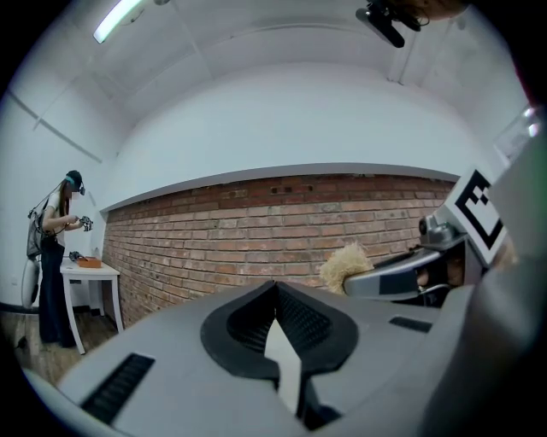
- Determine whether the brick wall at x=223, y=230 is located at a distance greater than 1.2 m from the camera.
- no
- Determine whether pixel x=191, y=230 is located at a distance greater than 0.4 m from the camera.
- yes
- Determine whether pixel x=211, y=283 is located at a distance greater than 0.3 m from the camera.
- yes
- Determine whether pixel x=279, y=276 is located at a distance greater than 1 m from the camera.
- no
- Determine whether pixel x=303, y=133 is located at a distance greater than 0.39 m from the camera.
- yes
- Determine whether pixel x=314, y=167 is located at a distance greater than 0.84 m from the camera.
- no
